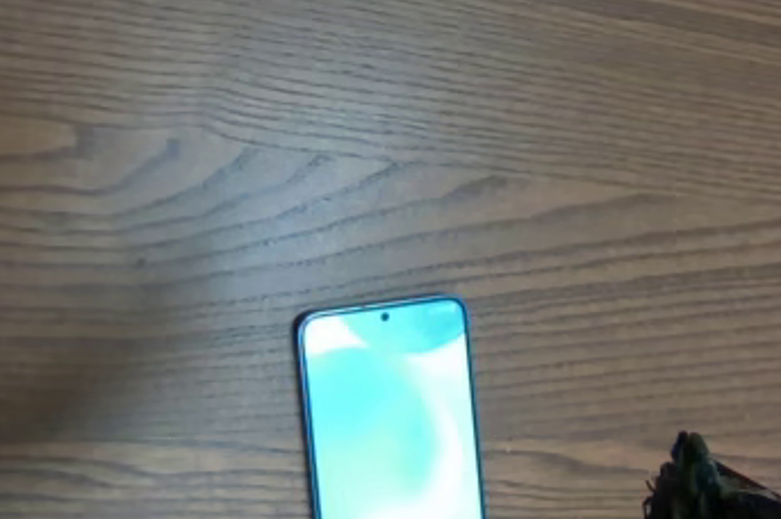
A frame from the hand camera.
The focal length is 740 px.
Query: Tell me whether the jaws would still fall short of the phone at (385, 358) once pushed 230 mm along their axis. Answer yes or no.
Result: no
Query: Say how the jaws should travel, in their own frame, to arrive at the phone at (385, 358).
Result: It's 3.1 cm right, 11.4 cm down and 18.3 cm forward.
